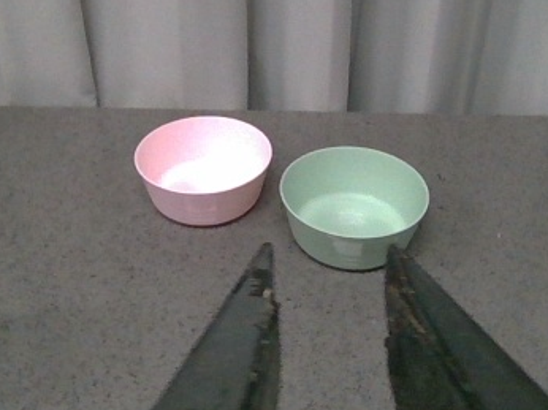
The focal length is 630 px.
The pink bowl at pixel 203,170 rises 2.0 inches from the table.
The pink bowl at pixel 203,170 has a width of 4.5 inches.
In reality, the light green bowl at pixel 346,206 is 4.5 inches wide.
